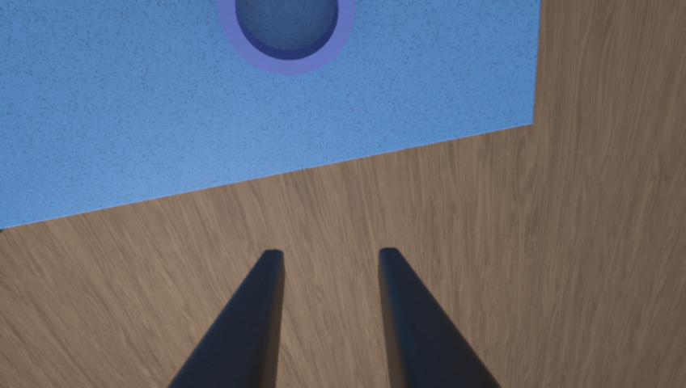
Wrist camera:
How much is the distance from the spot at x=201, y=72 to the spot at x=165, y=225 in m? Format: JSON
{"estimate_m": 1.22}
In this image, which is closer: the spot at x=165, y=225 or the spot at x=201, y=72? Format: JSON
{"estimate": "spot at x=201, y=72"}
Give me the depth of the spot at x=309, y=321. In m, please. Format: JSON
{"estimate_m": 1.84}
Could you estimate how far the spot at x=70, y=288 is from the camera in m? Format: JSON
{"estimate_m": 1.63}
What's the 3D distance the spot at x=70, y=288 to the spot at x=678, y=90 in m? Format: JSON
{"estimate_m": 1.99}
